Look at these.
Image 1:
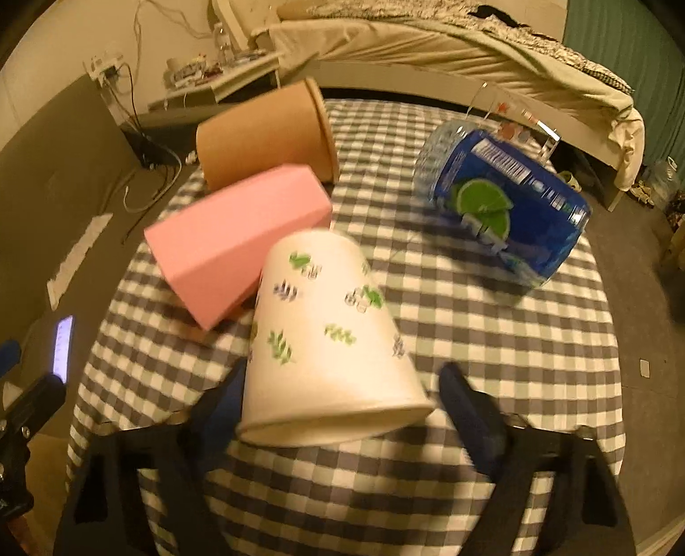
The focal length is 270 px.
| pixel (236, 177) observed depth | 16.2 centimeters |
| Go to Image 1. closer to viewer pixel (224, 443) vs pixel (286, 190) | Pixel (224, 443) |
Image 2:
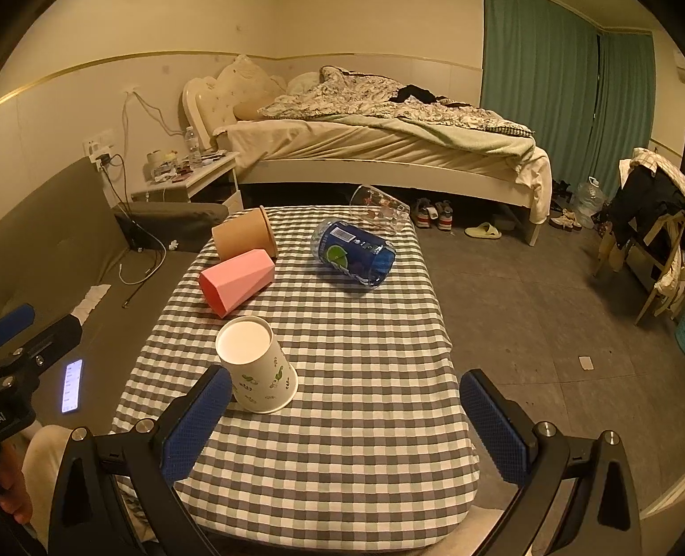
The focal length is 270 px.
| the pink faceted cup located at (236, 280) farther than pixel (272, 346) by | 10.6 centimeters |
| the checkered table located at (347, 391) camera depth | 26.4 centimeters |
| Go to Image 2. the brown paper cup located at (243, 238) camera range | 38.1 centimeters |
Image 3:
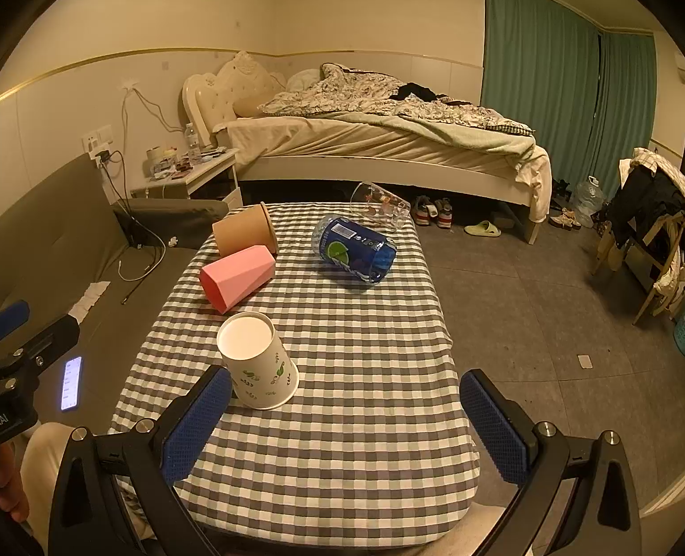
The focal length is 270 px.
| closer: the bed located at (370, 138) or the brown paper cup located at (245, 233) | The brown paper cup |
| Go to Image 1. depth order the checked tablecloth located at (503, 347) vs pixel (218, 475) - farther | The checked tablecloth located at (503, 347) |
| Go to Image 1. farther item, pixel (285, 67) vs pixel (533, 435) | Pixel (285, 67) |
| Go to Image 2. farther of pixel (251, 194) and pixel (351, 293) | Pixel (251, 194) |
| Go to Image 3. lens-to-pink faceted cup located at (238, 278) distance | 32.8 centimeters |
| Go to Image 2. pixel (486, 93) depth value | 205.4 centimeters |
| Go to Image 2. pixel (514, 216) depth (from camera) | 160.2 centimeters |
